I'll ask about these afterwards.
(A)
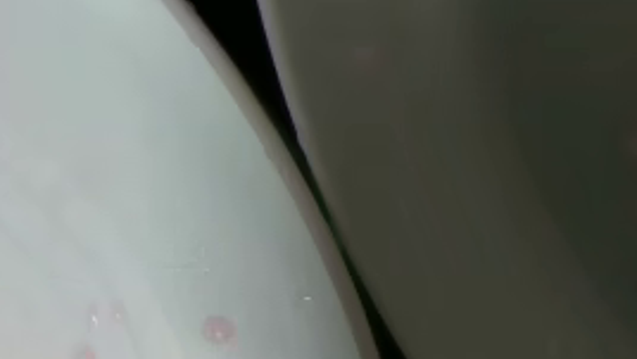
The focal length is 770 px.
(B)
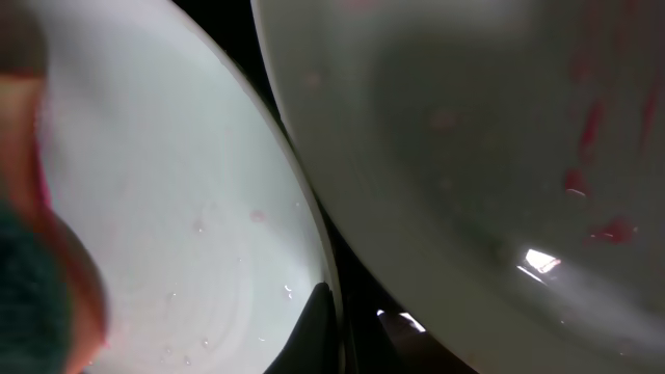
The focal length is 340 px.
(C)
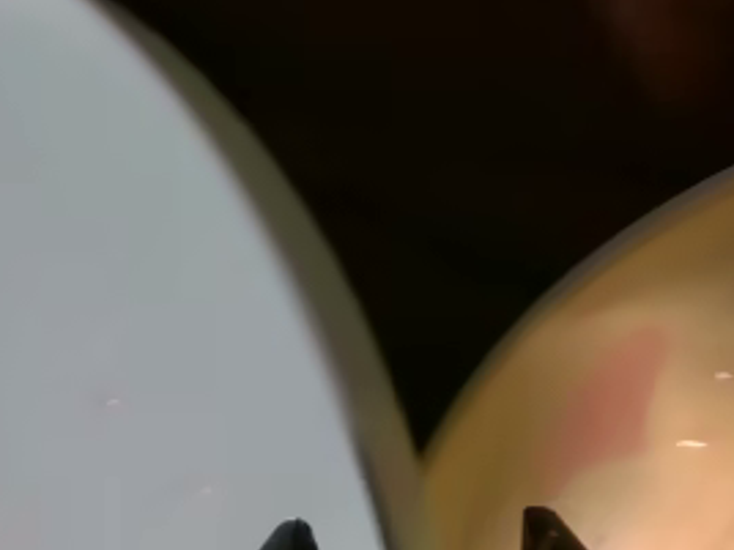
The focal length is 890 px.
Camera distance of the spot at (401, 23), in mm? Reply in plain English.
The spot at (401, 23) is at a depth of 137 millimetres.
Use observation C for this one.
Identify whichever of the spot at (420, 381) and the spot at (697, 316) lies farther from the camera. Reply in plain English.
Out of the spot at (420, 381) and the spot at (697, 316), the one further from the camera is the spot at (420, 381).
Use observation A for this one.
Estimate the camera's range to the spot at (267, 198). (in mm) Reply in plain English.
The range from the camera to the spot at (267, 198) is 93 millimetres.
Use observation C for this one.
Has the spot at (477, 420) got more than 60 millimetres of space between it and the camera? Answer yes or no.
yes
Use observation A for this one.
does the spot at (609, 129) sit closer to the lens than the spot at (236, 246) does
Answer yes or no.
yes
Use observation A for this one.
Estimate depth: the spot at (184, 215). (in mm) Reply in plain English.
Relative to the camera, the spot at (184, 215) sits at a depth of 98 millimetres.
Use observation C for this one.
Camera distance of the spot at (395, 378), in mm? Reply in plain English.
Looking through the camera, the spot at (395, 378) is about 149 millimetres away.
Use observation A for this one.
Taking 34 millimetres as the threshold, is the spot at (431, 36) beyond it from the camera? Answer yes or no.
yes
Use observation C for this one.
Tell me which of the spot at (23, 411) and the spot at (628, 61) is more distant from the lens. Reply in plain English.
Between the spot at (628, 61) and the spot at (23, 411), the one that lies farther from the camera is the spot at (23, 411).
